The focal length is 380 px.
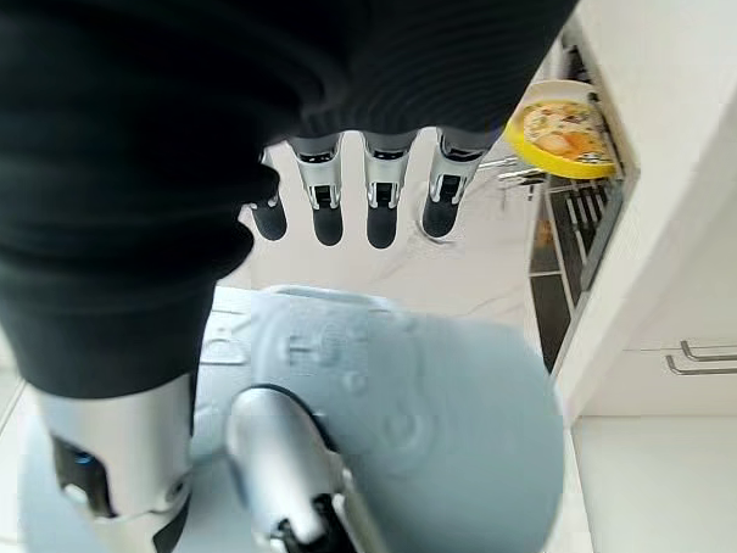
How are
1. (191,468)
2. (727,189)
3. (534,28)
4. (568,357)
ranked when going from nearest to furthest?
1. (534,28)
2. (191,468)
3. (727,189)
4. (568,357)

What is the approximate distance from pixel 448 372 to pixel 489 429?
2.1cm

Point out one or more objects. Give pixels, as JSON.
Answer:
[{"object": "cup", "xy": [405, 413]}]

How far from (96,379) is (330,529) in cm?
5.7

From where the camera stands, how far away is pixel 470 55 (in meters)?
0.07

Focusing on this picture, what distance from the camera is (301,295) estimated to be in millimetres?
135

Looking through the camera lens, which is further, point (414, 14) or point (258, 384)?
point (258, 384)

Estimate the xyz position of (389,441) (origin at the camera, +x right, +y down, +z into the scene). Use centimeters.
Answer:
(0.6, 4.9, 11.2)

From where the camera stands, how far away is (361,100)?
0.262ft

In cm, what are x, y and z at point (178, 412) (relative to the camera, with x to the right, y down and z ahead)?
(-3.6, 2.6, 7.0)

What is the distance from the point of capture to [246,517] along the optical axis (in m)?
0.10

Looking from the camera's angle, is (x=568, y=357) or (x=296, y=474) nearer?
(x=296, y=474)

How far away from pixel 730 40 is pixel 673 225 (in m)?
0.18

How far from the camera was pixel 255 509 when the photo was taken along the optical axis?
85 millimetres

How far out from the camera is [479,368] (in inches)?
4.99

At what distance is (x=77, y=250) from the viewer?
0.05 metres

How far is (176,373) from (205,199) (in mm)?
32

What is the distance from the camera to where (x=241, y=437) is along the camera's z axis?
0.310 ft
